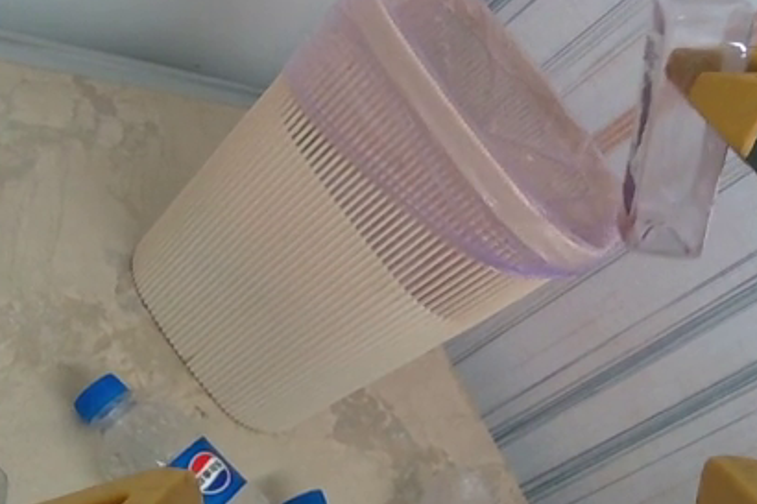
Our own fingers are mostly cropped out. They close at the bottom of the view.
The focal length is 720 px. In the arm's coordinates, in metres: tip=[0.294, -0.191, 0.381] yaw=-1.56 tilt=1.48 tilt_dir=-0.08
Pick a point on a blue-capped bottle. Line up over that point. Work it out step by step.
Blue-capped bottle: at (146, 436)
Going straight down, the gripper lands: below the image
Gap right in the image: about 0.065 m
Gap up in the image: about 0.239 m
Image right, in the arm's axes = (cos(yaw), sin(yaw)) = (cos(-1.56), sin(-1.56)) = (0.011, -1.000)
Image up, in the arm's axes = (-sin(yaw), cos(yaw)) = (1.000, 0.011)
Move = gap right * image right + gap up * image up = 0.065 * (0.011, -1.000) + 0.239 * (1.000, 0.011) = (0.240, -0.062) m
Target = tip + move = (0.294, -0.191) + (0.240, -0.062) = (0.534, -0.253) m
Length of the move = sqrt(0.240^2 + (-0.062)^2) = 0.248 m
Lined up before the move (within 0.02 m)? 0.248 >= 0.02, so no
